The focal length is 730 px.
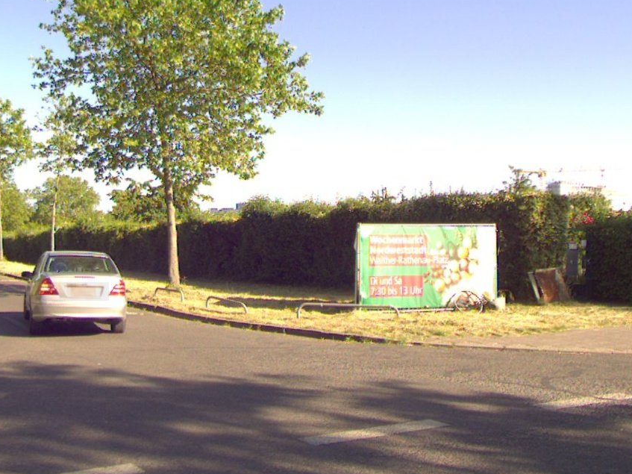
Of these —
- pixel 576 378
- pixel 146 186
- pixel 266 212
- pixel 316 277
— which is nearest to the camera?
pixel 576 378

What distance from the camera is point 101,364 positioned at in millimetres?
8752

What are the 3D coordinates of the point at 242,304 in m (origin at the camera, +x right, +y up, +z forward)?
(-1.61, -1.40, 15.83)

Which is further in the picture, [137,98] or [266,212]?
[266,212]

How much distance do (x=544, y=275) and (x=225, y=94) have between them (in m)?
9.32

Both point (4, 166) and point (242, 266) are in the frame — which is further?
point (4, 166)

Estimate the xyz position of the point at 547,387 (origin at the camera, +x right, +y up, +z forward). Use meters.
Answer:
(2.42, -1.54, 8.36)

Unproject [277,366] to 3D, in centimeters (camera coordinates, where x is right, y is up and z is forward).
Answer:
(-49, -153, 908)

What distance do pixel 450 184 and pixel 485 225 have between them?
3.16m

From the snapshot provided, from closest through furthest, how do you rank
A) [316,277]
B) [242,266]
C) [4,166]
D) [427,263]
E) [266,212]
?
[427,263]
[316,277]
[266,212]
[242,266]
[4,166]

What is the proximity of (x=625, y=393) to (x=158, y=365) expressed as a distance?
512 centimetres

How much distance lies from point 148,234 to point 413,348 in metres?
28.6

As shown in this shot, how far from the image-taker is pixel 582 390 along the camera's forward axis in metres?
8.14

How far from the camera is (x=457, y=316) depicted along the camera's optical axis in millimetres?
14320

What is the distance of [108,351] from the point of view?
10084 mm

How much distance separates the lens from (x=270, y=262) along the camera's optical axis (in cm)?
2774

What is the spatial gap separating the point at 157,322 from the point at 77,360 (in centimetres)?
464

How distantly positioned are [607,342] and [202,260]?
22798 mm

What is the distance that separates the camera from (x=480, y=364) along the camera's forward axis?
32.1ft

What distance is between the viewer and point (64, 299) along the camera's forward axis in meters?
11.1

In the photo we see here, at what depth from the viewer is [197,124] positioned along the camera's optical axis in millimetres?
19214

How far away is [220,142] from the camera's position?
19.9m

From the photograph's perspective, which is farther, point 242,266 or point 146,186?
point 146,186
